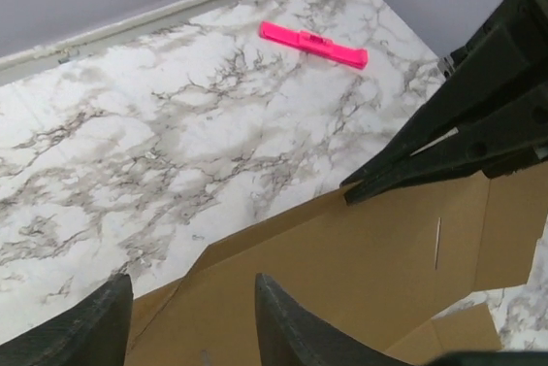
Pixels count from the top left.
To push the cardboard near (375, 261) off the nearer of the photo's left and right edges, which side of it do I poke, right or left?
left

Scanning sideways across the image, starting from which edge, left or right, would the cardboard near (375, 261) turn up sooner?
right

